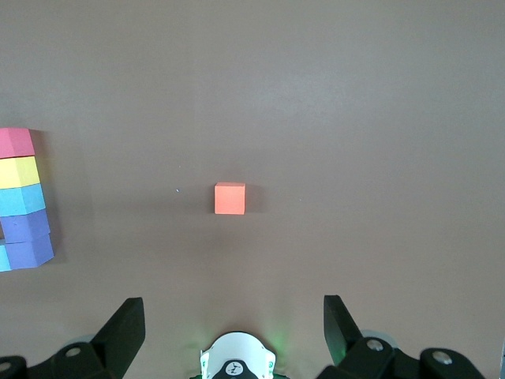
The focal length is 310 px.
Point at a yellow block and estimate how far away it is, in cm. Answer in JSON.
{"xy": [18, 171], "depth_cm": 64.0}
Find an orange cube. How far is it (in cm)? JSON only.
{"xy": [230, 193], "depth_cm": 64.2}
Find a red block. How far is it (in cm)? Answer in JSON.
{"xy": [16, 144], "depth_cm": 64.1}
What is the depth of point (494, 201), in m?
0.701
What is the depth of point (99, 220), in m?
0.715
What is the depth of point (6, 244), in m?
0.658
